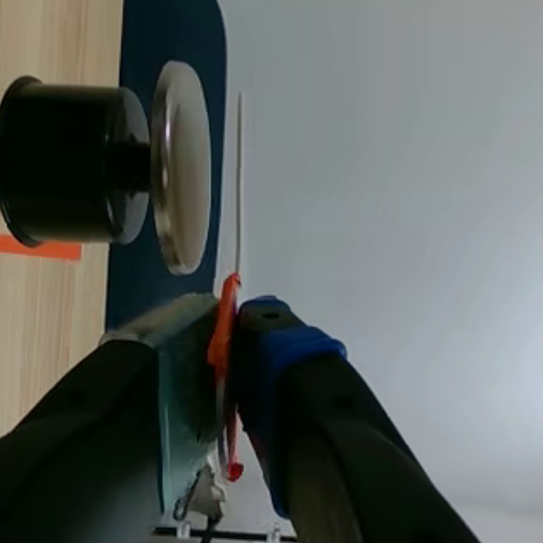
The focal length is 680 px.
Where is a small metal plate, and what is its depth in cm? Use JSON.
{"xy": [182, 125], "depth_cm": 14.6}
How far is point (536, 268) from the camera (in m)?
1.449
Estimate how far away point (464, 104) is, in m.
1.163
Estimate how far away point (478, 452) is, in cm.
216.2
